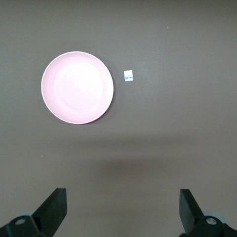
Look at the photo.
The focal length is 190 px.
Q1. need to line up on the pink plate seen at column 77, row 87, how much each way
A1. Left by 157 millimetres, then up by 122 millimetres

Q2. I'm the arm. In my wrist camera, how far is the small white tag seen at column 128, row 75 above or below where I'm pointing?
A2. Up by 156 millimetres

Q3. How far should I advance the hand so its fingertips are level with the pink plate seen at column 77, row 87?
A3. 390 millimetres

